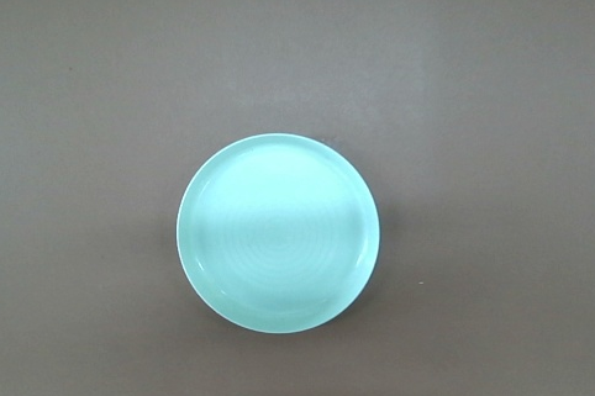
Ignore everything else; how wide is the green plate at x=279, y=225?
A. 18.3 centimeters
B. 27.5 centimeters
A. 18.3 centimeters
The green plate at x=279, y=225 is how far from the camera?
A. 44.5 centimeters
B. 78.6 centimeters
A. 44.5 centimeters
